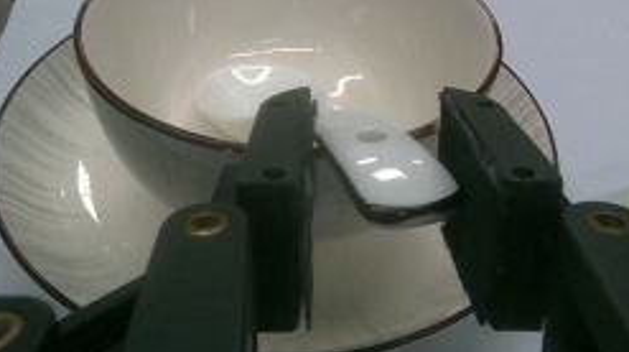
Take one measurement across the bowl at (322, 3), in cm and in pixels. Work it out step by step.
Real span ≈ 11.4 cm
Edge pixels: (90, 94), (485, 5)
Apparent span = √((485 − 90)² + (94 − 5)²) = 405 px
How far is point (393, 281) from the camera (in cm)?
16.5
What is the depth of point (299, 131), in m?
0.089
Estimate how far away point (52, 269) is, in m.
0.137
